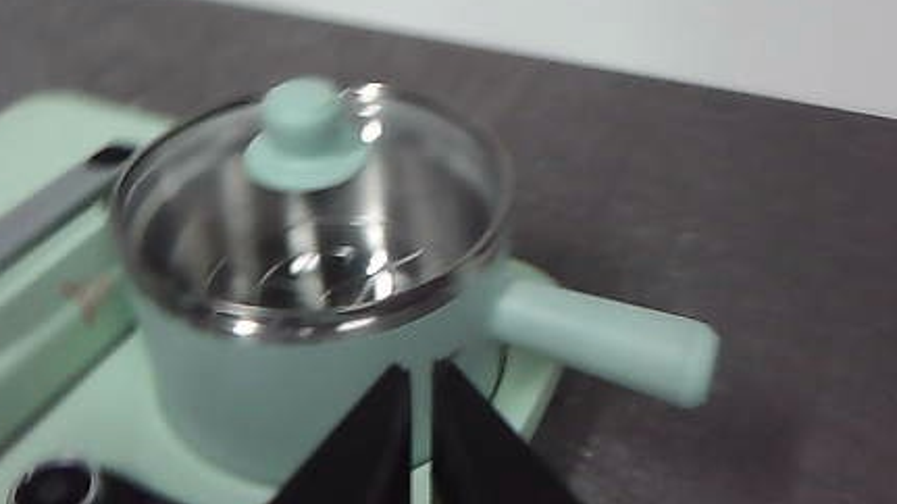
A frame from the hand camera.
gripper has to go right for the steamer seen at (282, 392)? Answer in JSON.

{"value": false}

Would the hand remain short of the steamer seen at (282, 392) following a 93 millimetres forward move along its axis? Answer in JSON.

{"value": true}

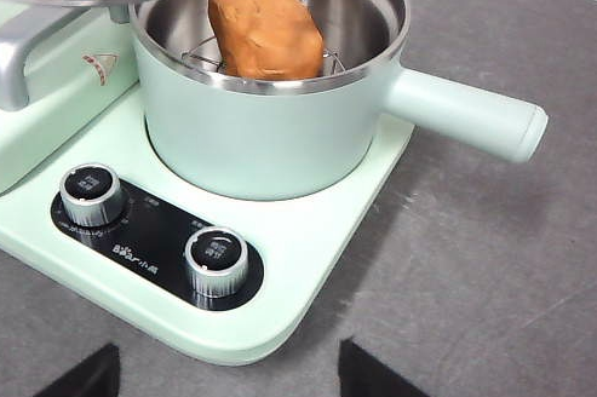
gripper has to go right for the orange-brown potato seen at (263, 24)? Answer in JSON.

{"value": true}

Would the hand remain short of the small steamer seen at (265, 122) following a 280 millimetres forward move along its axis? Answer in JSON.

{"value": false}

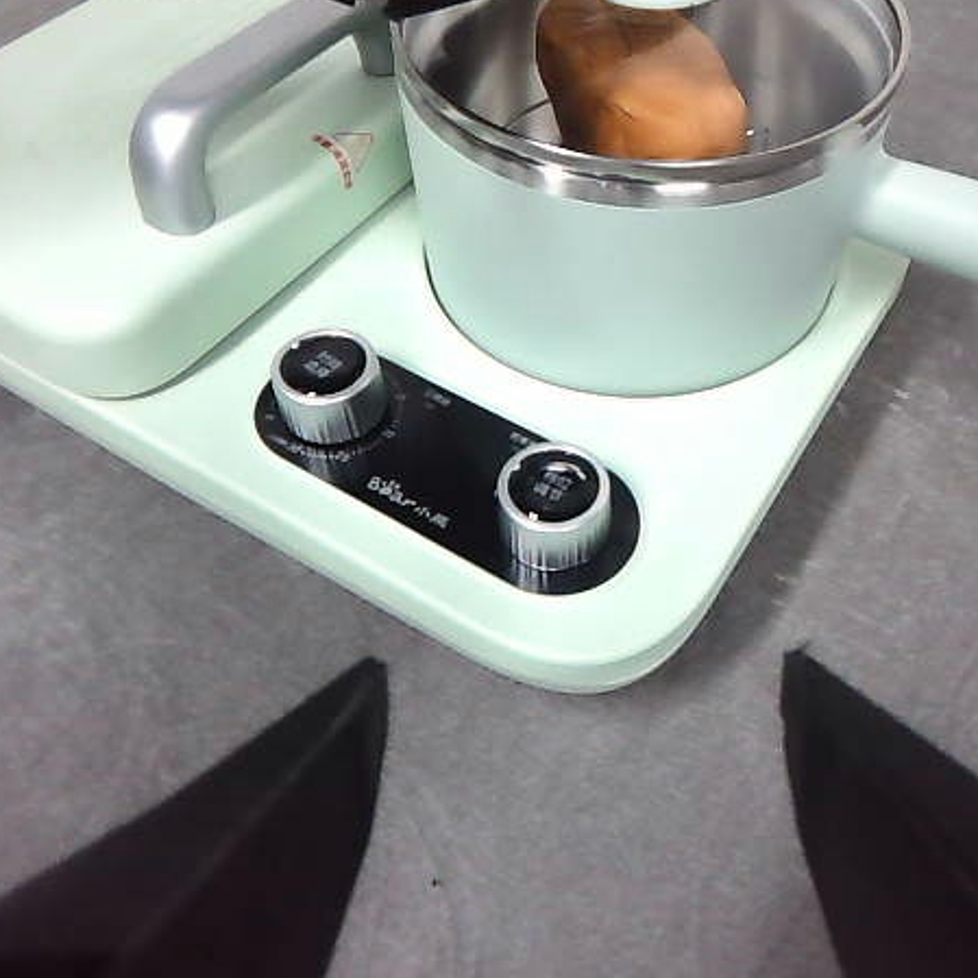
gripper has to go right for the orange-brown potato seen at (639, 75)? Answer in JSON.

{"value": true}

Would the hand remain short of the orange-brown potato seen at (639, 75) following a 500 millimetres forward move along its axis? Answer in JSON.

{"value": false}

